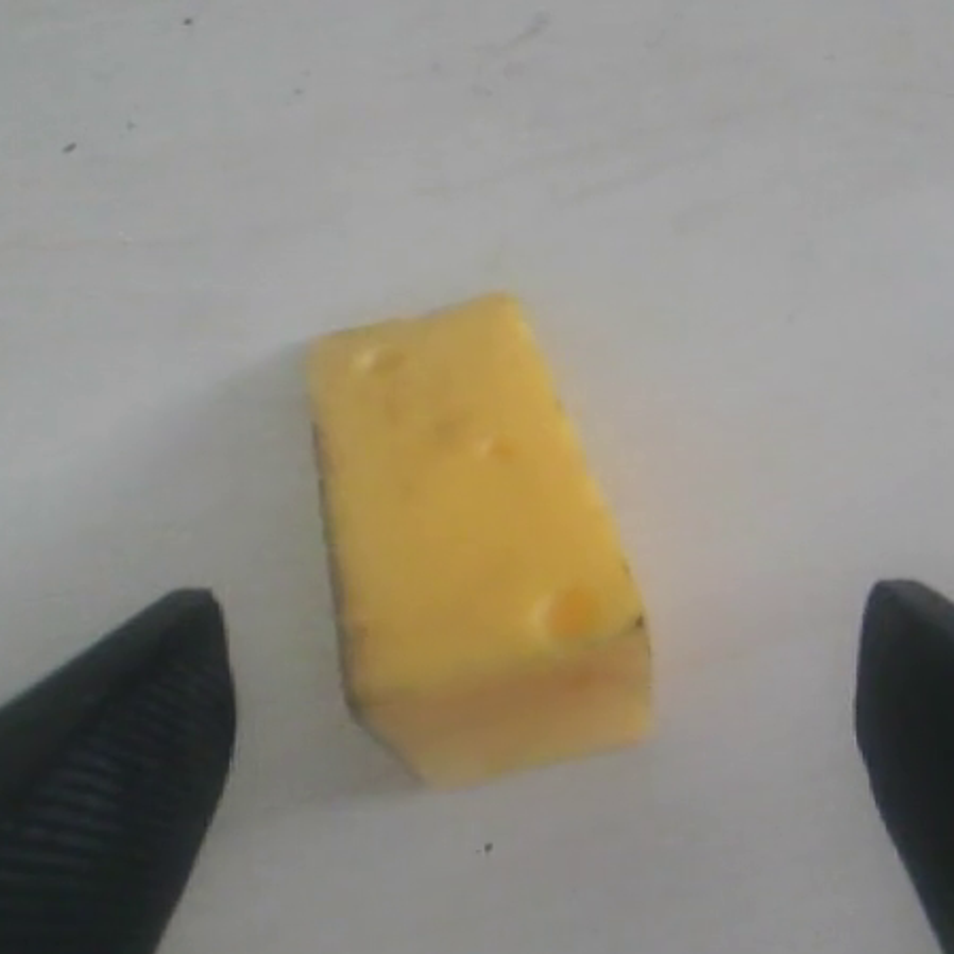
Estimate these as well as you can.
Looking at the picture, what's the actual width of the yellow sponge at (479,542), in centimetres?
Around 3.3 centimetres
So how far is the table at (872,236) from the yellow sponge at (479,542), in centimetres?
Around 8.8 centimetres
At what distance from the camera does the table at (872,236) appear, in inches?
Around 6.6 inches
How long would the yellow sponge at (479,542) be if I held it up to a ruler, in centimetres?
Around 6.6 centimetres
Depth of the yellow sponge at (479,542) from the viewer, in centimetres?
Around 12.1 centimetres
